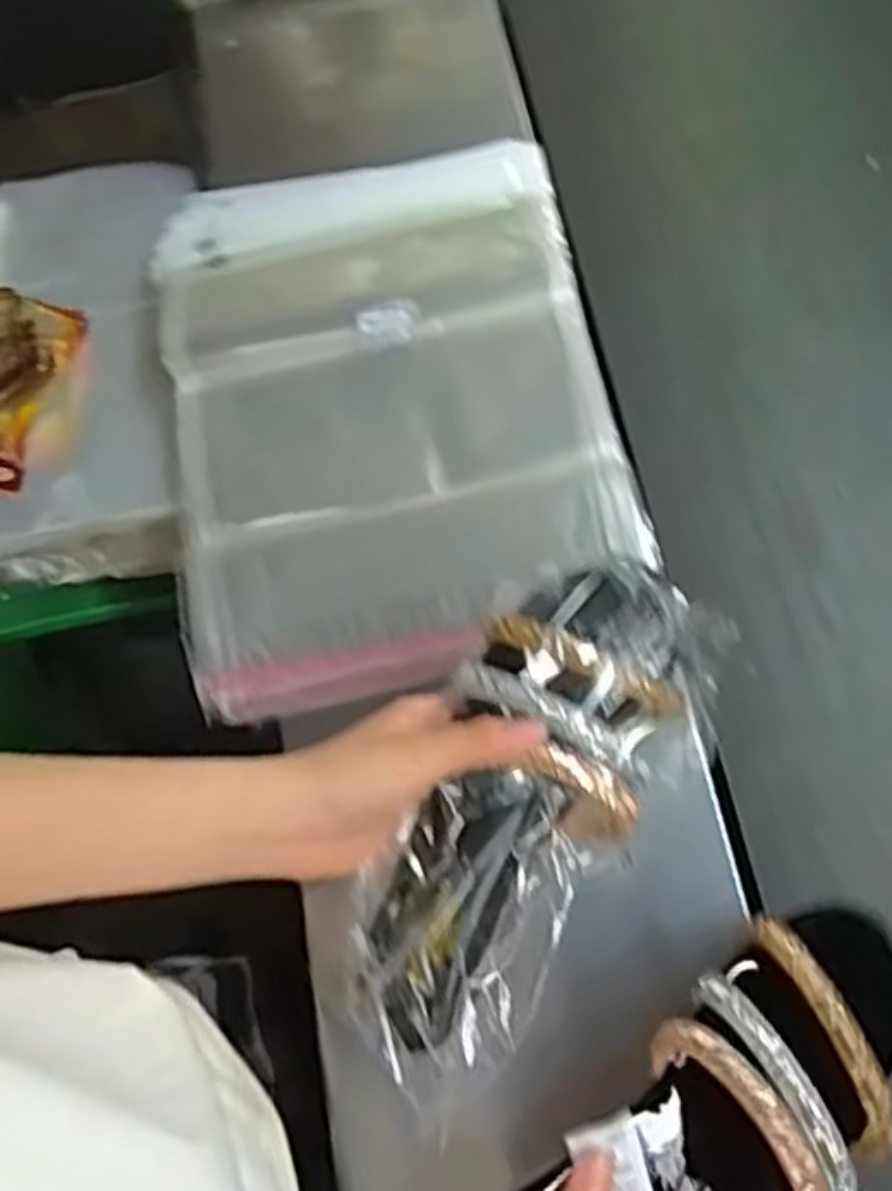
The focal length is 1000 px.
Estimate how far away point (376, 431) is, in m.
0.642
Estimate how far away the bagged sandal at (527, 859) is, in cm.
46.0
